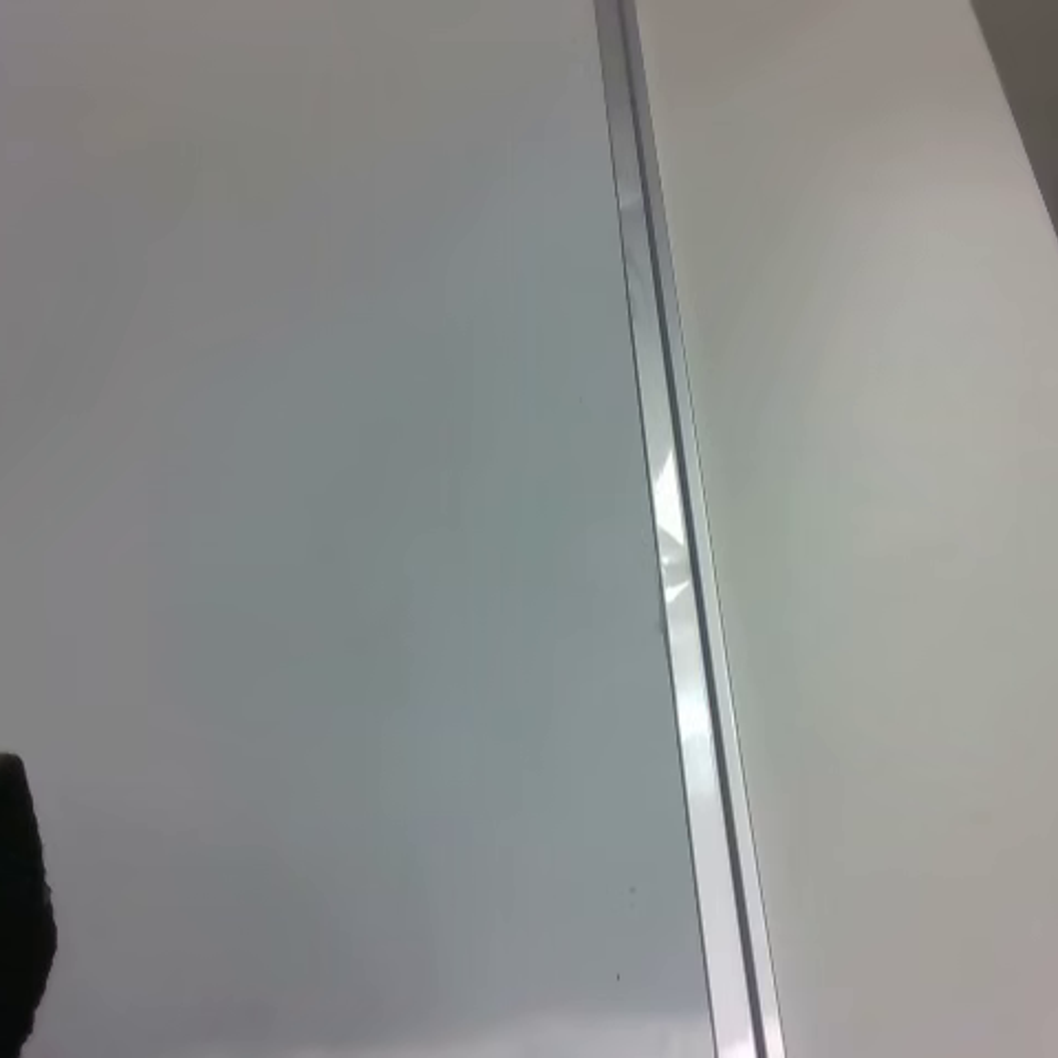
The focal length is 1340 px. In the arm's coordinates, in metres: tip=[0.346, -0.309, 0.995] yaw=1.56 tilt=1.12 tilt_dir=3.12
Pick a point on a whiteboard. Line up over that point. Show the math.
Whiteboard: pixel (263, 441)
Going straight down, the gripper lands: below the picture
Gap right in the picture: about -0.095 m
Gap up in the picture: about 0.268 m
Picture right, in the arm's axes = (cos(yaw), sin(yaw)) = (cos(1.56), sin(1.56)) = (0.011, 1.000)
Picture up, in the arm's axes = (-sin(yaw), cos(yaw)) = (-1.000, 0.011)
Move = gap right * picture right + gap up * picture up = -0.095 * (0.011, 1.000) + 0.268 * (-1.000, 0.011) = (-0.269, -0.092) m
Target = tip + move = (0.346, -0.309) + (-0.269, -0.092) = (0.077, -0.401) m
Length of the move = sqrt((-0.269)^2 + (-0.092)^2) = 0.284 m
Lined up already (within 0.02 m)? 0.284 >= 0.02, so no
